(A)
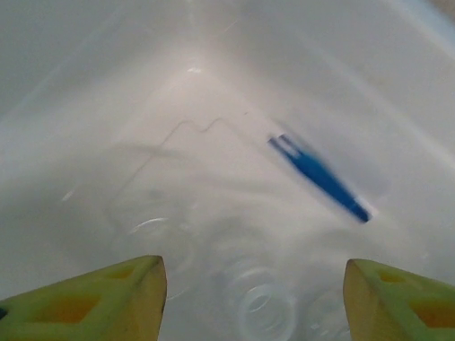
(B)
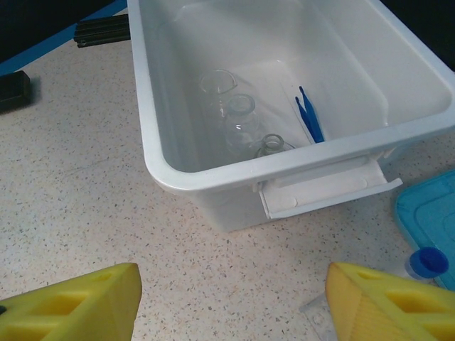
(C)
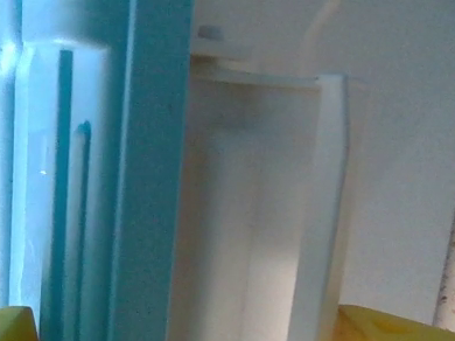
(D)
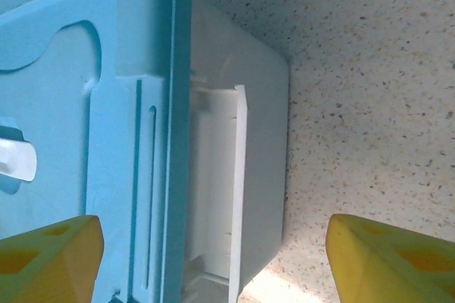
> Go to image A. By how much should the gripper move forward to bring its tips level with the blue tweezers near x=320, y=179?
18.3cm more.
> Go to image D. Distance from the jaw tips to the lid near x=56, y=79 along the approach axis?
Something like 9.5cm.
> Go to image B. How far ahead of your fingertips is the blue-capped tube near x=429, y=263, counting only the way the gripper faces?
4.5cm forward.
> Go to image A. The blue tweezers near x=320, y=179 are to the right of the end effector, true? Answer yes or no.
Yes.
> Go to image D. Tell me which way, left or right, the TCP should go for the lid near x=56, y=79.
Going by the photo, left.
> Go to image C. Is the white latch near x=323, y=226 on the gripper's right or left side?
That's right.
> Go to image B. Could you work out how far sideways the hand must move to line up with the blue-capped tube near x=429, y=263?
Best guess: 10.7cm to the right.
